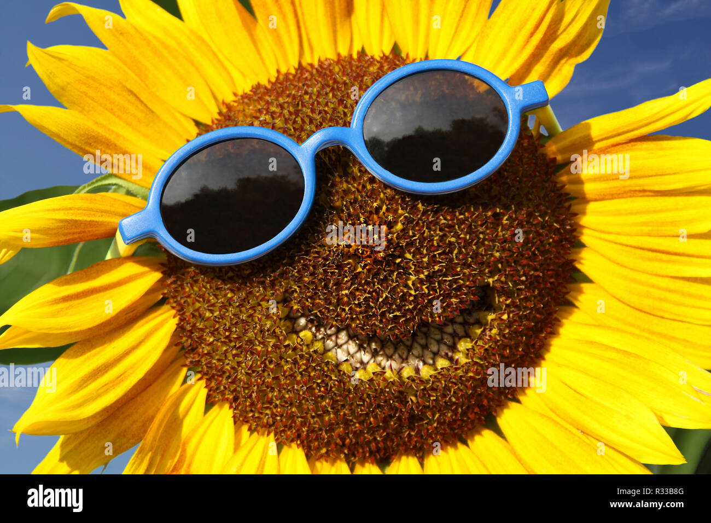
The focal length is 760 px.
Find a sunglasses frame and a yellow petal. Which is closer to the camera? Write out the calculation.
Sunglasses frame: pixel (320, 141), depth ≈ 21.9 cm
Yellow petal: pixel (108, 98), depth ≈ 24.4 cm
Comparison: 21.9 < 24.4
Closer to the camera: sunglasses frame
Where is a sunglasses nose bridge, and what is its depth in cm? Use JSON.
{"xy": [328, 139], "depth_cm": 21.9}
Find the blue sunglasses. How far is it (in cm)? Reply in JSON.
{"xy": [279, 170], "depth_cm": 22.1}
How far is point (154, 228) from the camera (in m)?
0.22
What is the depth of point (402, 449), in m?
0.25
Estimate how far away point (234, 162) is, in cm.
22.2
